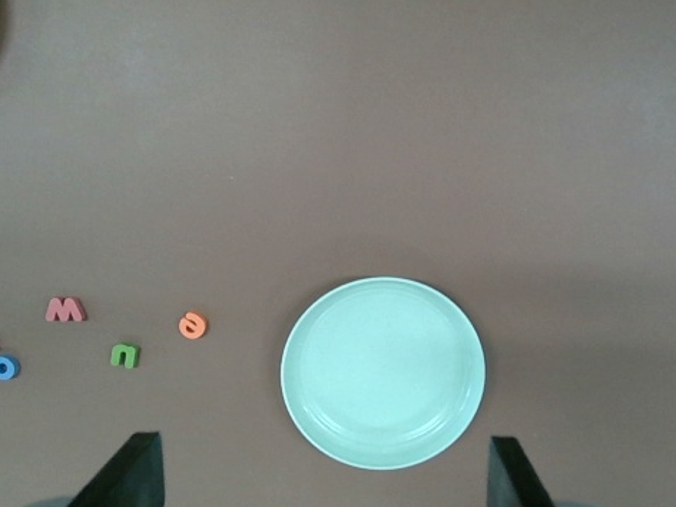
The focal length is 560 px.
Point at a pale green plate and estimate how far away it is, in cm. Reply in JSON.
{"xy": [384, 360], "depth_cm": 55.6}
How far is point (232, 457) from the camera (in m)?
0.581
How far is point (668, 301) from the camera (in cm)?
55.1
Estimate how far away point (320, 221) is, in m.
0.539
